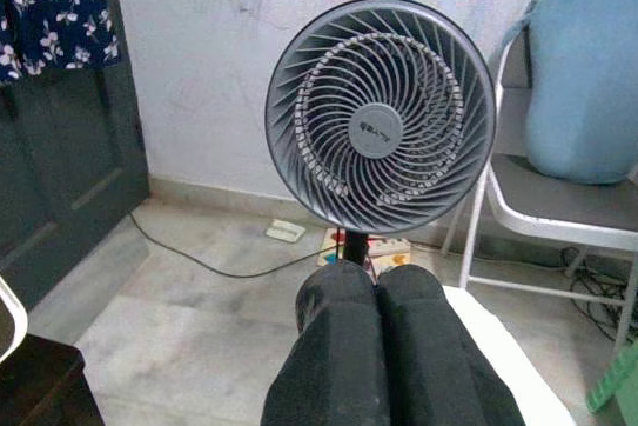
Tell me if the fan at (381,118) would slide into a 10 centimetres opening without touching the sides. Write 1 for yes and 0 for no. 0
